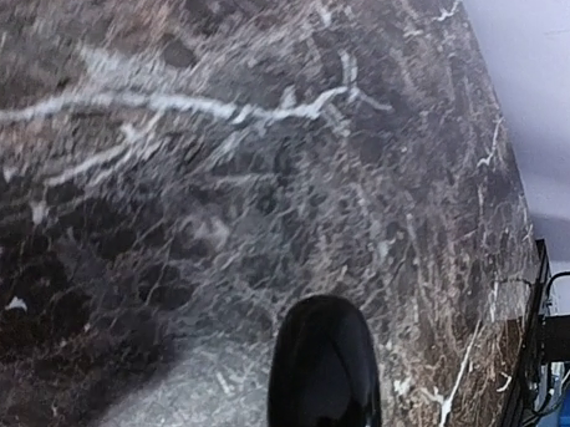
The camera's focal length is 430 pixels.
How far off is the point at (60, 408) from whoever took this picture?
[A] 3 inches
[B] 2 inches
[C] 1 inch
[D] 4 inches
[D]

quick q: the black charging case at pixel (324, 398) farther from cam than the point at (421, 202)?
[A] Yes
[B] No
[B]

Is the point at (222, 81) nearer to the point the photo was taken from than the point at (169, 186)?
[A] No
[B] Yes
[A]

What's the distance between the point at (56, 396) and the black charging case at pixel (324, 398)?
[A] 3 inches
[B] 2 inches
[A]

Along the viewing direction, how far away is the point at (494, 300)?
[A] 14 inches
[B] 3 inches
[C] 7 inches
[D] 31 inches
[A]

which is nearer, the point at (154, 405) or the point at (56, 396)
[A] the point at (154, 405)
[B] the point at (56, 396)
[B]

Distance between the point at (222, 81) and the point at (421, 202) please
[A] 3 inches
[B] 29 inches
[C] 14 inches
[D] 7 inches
[D]

